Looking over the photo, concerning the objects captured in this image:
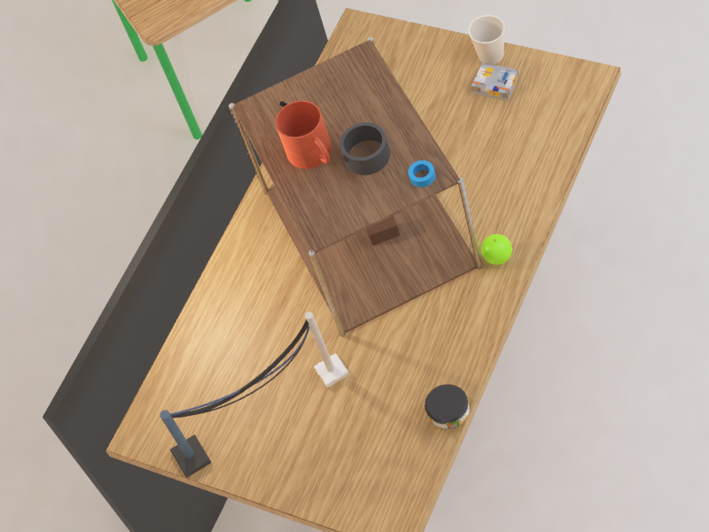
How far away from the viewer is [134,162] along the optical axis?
4.714m

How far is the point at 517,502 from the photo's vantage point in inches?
154.07

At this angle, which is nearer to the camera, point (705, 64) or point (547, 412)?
point (547, 412)

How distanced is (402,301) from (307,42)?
2.746 ft

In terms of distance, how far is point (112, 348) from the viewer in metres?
3.319

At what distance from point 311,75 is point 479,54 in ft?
1.592

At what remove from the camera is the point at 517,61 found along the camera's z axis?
3558mm

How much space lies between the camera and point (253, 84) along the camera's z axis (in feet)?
11.798

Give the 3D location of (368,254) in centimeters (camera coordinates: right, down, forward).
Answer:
(2.9, -2.3, 334.5)

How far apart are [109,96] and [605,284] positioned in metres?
1.668

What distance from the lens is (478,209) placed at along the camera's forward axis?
3364 millimetres

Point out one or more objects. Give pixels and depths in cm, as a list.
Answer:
- mug (303, 134): 315.3 cm
- can (447, 406): 308.9 cm

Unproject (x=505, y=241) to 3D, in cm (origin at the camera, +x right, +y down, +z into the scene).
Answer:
(30.9, -5.0, 324.6)

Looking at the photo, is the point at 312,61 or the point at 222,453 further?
the point at 312,61

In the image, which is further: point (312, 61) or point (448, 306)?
point (312, 61)

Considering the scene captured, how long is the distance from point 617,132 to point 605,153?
7.9 centimetres

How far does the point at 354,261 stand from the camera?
334.3 centimetres

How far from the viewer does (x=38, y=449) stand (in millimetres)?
4246
